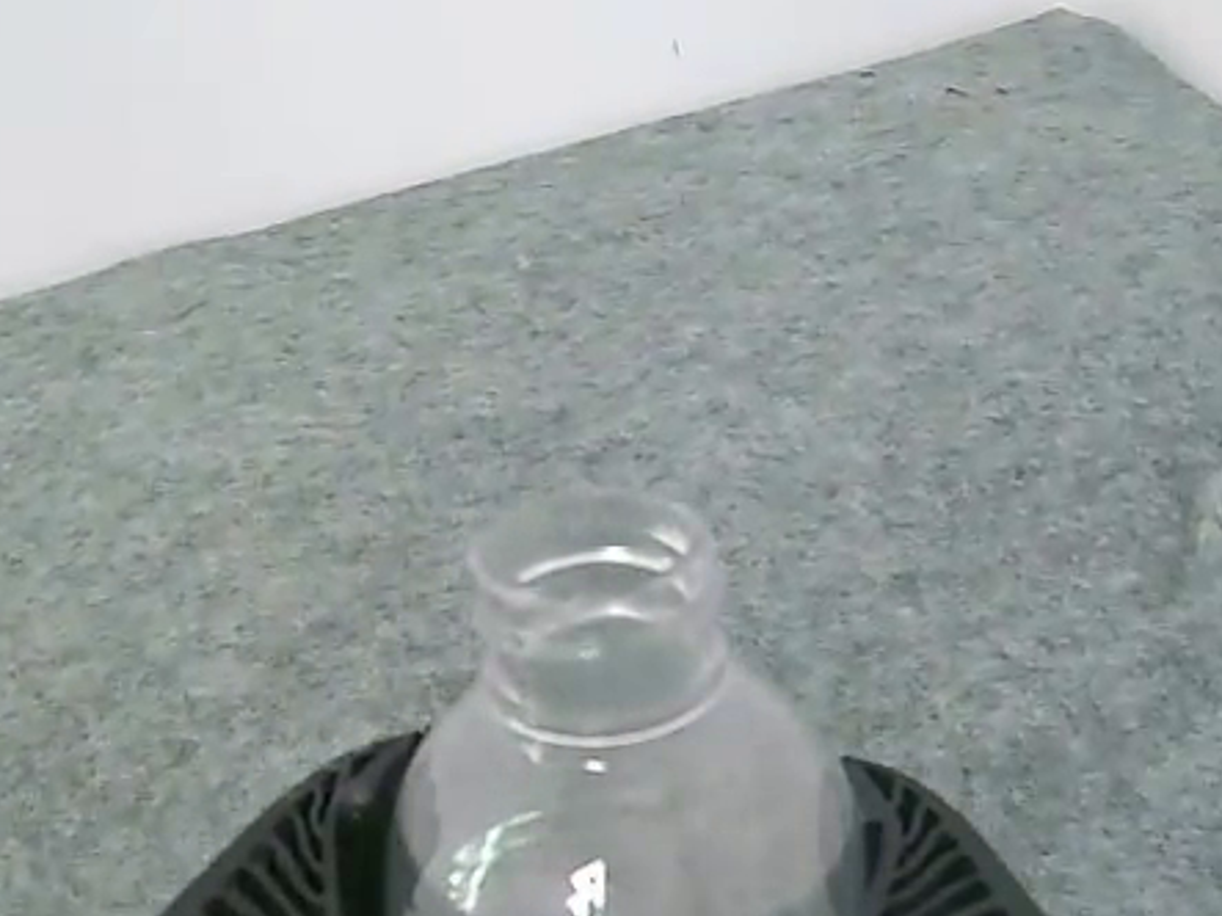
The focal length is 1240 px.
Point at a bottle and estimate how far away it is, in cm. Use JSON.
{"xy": [627, 856], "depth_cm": 11.1}
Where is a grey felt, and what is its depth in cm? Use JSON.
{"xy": [100, 550], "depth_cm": 32.2}
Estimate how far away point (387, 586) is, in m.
0.31
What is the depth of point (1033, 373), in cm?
34.6
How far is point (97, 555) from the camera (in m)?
0.32
